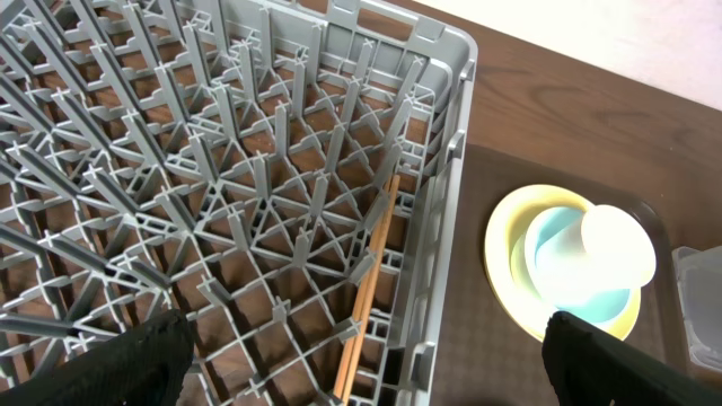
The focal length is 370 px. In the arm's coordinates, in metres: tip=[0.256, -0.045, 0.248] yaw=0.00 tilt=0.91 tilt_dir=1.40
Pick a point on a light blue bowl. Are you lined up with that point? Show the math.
Light blue bowl: at (605, 306)
Where the gripper would land if lowered straight down: (298, 360)
Error right in the picture ≈ 0.285 m
Error up in the picture ≈ 0.051 m
Picture right, in the arm's axes = (cos(yaw), sin(yaw)) = (cos(0.00), sin(0.00)) = (1.000, 0.000)
Picture up, in the arm's axes = (-sin(yaw), cos(yaw)) = (0.000, 1.000)
Move = error right × picture right + error up × picture up = 0.285 × (1.000, 0.000) + 0.051 × (0.000, 1.000) = (0.285, 0.051) m
Goal = tip + move = (0.256, -0.045) + (0.285, 0.051) = (0.541, 0.006) m
Length of the move = √(0.285² + 0.051²) = 0.290 m
Lined up (within 0.02 m)? 0.290 ≥ 0.02, so no
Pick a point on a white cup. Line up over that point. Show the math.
White cup: at (615, 244)
Where the gripper would land if lowered straight down: (298, 360)
Error right in the picture ≈ 0.266 m
Error up in the picture ≈ 0.097 m
Picture right, in the arm's axes = (cos(yaw), sin(yaw)) = (cos(0.00), sin(0.00)) = (1.000, 0.000)
Picture up, in the arm's axes = (-sin(yaw), cos(yaw)) = (0.000, 1.000)
Move = error right × picture right + error up × picture up = 0.266 × (1.000, 0.000) + 0.097 × (0.000, 1.000) = (0.266, 0.097) m
Goal = tip + move = (0.256, -0.045) + (0.266, 0.097) = (0.522, 0.052) m
Length of the move = √(0.266² + 0.097²) = 0.283 m
Lined up already (within 0.02 m)? 0.283 ≥ 0.02, so no
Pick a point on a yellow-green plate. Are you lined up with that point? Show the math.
Yellow-green plate: at (504, 265)
Where the gripper would land if lowered straight down: (298, 360)
Error right in the picture ≈ 0.206 m
Error up in the picture ≈ 0.095 m
Picture right, in the arm's axes = (cos(yaw), sin(yaw)) = (cos(0.00), sin(0.00)) = (1.000, 0.000)
Picture up, in the arm's axes = (-sin(yaw), cos(yaw)) = (0.000, 1.000)
Move = error right × picture right + error up × picture up = 0.206 × (1.000, 0.000) + 0.095 × (0.000, 1.000) = (0.206, 0.095) m
Goal = tip + move = (0.256, -0.045) + (0.206, 0.095) = (0.462, 0.050) m
Length of the move = √(0.206² + 0.095²) = 0.227 m
Lined up (within 0.02 m)? 0.227 ≥ 0.02, so no
